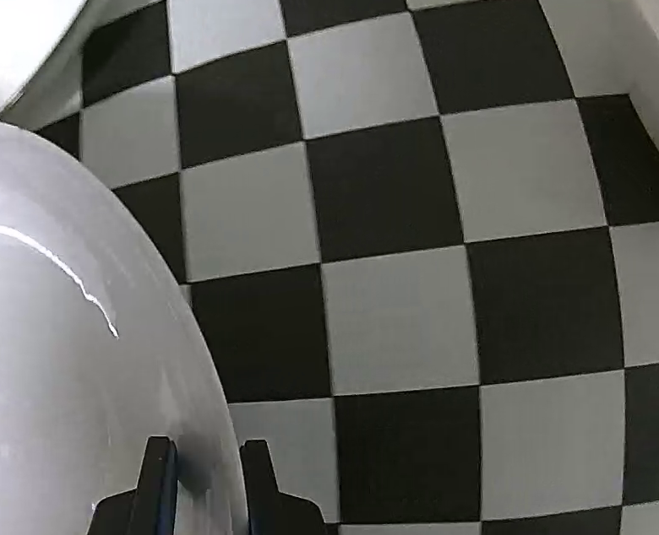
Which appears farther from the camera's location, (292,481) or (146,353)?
(292,481)

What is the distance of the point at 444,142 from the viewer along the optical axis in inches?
5.76

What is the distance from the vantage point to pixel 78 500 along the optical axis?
0.132m

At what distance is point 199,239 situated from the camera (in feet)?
0.527

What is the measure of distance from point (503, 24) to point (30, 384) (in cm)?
18.6

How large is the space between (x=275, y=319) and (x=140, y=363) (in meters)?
0.043

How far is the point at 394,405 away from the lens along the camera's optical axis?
141 millimetres

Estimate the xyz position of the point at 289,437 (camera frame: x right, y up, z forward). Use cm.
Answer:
(-1.1, -5.0, 14.7)

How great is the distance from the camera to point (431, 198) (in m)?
0.145

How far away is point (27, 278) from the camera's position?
13.6 centimetres

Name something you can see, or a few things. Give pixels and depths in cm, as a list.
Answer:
- rose plate (21, 388): 13.9 cm

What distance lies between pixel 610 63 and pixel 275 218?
119 millimetres

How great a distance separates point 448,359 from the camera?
0.139m

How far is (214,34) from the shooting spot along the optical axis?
169 millimetres

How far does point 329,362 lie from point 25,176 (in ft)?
0.323

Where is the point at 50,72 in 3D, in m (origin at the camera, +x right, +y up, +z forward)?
(-0.098, 0.076, 0.162)
